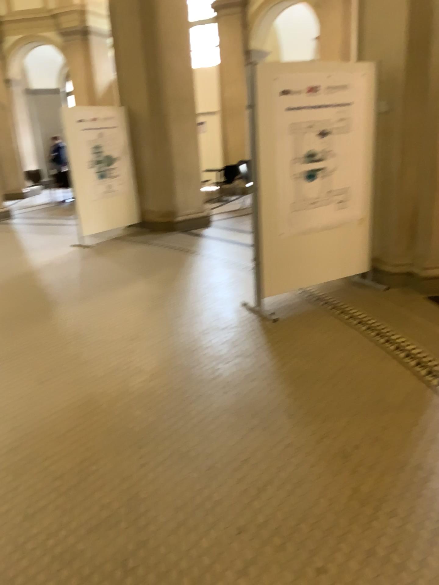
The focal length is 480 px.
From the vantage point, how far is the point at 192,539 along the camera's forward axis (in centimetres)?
187

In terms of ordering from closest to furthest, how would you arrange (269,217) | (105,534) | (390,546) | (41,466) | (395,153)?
(390,546), (105,534), (41,466), (269,217), (395,153)

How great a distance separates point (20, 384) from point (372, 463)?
2.22 metres

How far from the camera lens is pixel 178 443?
2.46m

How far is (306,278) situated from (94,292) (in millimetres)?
2121

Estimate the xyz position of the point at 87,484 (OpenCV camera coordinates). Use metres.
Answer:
(-0.61, 0.88, 2.21)

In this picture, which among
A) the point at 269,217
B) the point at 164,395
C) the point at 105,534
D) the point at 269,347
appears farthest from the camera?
the point at 269,217

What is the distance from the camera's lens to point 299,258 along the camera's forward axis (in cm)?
417

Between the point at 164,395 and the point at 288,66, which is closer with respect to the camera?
the point at 164,395

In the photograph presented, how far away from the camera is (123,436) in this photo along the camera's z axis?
254cm

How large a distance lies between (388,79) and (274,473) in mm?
3437

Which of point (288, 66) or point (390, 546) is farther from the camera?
point (288, 66)

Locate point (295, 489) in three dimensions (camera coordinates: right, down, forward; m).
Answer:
(0.32, 0.86, 2.10)

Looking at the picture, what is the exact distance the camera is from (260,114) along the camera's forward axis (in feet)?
11.9

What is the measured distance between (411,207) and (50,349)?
326 centimetres

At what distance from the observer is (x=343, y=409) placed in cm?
267

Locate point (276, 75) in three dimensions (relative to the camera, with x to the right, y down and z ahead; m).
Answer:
(0.42, -1.61, 3.62)

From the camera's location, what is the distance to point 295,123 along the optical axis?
3820mm

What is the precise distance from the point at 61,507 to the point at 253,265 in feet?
8.22

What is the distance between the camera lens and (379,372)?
3039 millimetres

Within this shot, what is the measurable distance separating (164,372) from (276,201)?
64.6 inches

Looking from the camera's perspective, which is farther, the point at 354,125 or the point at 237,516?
the point at 354,125

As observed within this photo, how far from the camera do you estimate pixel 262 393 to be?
9.46 ft
